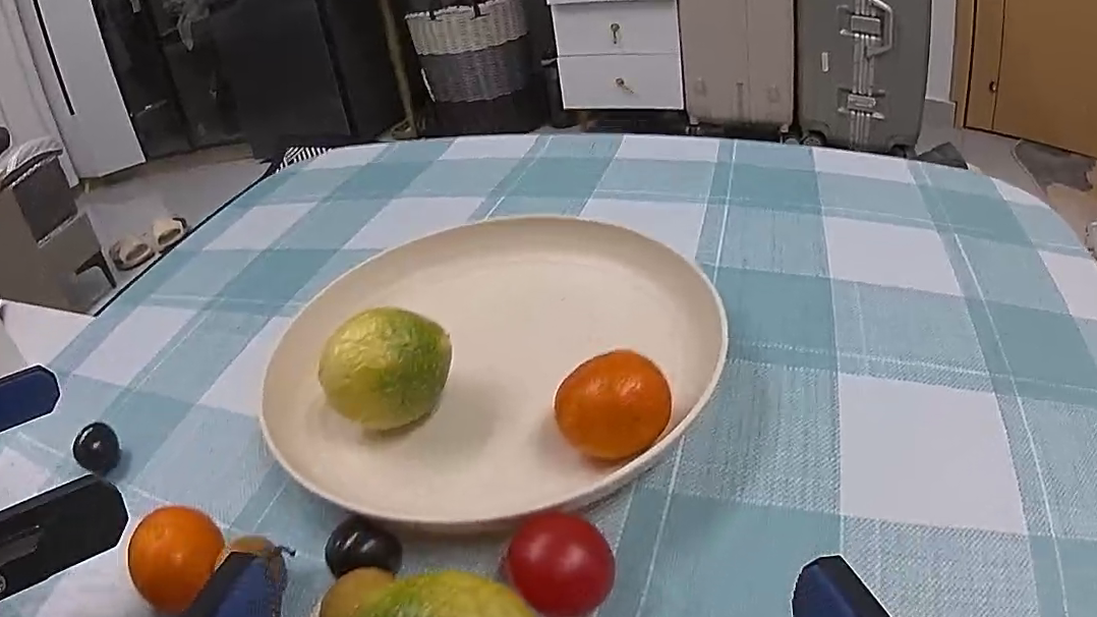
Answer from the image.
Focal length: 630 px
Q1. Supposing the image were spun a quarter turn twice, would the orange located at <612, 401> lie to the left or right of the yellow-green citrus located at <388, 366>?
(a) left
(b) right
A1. a

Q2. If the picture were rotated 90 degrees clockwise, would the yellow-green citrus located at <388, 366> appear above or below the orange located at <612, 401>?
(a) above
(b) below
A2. a

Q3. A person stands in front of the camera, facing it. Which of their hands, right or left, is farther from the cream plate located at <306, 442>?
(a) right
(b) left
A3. b

